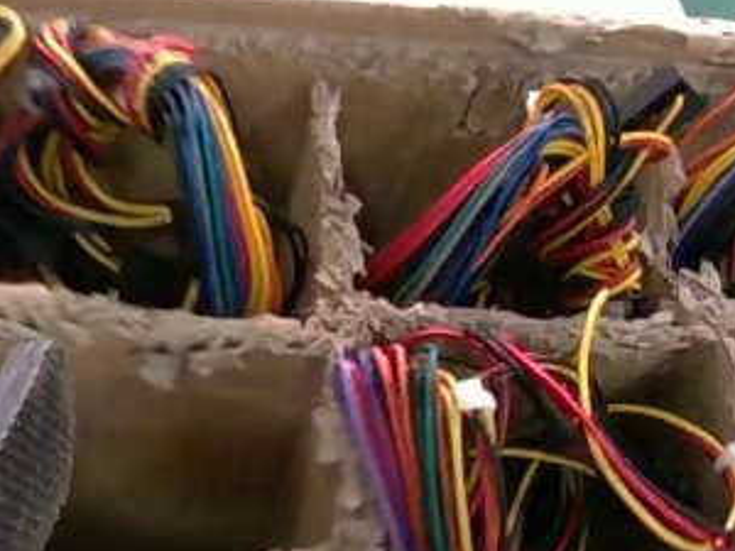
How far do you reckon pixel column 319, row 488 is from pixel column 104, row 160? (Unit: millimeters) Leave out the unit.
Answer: 105
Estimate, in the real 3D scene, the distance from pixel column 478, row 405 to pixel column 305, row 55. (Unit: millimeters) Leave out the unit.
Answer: 116
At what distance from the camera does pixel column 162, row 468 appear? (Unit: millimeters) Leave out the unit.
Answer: 275
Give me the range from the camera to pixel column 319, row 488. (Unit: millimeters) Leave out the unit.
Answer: 242
